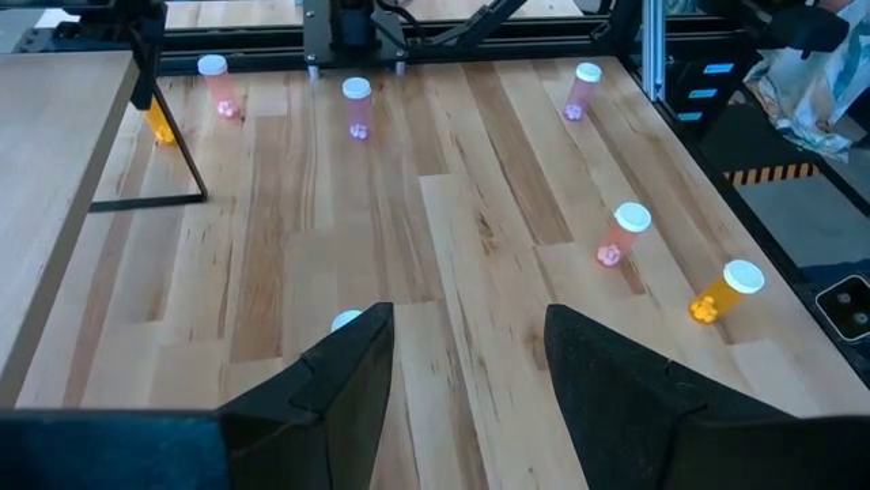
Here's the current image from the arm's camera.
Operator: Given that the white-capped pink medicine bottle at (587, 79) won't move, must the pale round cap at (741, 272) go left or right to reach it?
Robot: left
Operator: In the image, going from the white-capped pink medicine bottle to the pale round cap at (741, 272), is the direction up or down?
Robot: down
